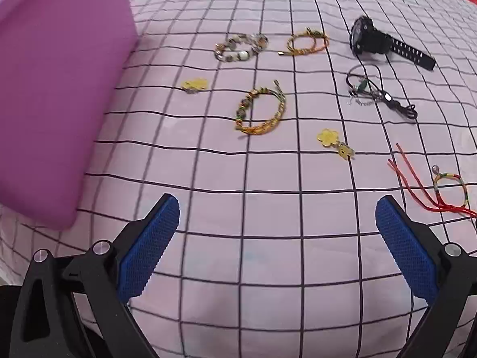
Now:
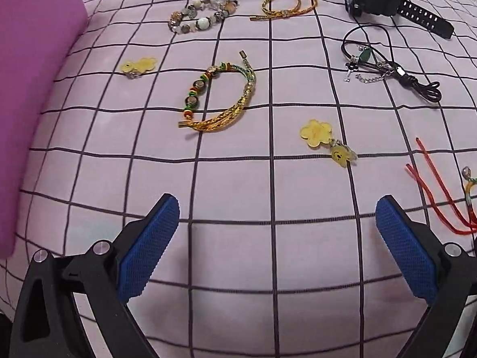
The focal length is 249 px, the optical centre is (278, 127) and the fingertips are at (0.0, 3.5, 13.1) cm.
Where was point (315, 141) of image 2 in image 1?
[327, 142]
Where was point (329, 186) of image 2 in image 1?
[336, 170]
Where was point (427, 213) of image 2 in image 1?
[403, 192]
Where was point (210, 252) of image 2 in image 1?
[257, 213]
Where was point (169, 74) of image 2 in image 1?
[220, 92]
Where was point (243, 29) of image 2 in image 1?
[274, 62]
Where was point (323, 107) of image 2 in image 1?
[332, 121]
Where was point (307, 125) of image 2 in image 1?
[321, 132]
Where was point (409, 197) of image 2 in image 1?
[390, 181]
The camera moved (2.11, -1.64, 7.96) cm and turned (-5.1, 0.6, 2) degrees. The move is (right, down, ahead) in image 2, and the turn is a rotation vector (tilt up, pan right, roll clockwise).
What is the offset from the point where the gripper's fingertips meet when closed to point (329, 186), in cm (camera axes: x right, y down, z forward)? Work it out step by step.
Same point in image 1: (336, 170)
Lens distortion: small
Without the rotation = (336, 170) rotated by (5.1, -0.6, -2) degrees = (334, 145)
Shift in y = 145 - 186 = -41 px
Pixels from centre = 145 - 127 = 18 px
Depth = (focal length × move down - pixels from centre × move ahead) / shift = (249 × (-1.64) - 18 × 7.96) / (-41) = (-408.36 - 143.28) / (-41) = -551.64 / (-41) = 13.5 cm
Right of the camera ≈ 2.9 cm
Down from the camera ≈ 3.3 cm
From the fingertips = (right, down, depth) - fingertips = (2.9, 3.3, 13.5) - (0.0, 3.5, 13.1) = (2.9, -0.2, 0.4) cm
Would the fingertips close on that exact spot? maybe
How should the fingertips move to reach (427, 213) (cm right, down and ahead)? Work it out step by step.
Same point in image 1: (403, 192)
Lens distortion: too large to triangulate
Depth ≈ 13.2 cm
Right of the camera ≈ 9.6 cm
Down from the camera ≈ 5.5 cm
From the fingertips = (right, down, depth) - fingertips = (9.6, 5.5, 13.2) - (0.0, 3.5, 13.1) = (9.6, 2.0, 0.1) cm
Would the fingertips close on that exact spot? no
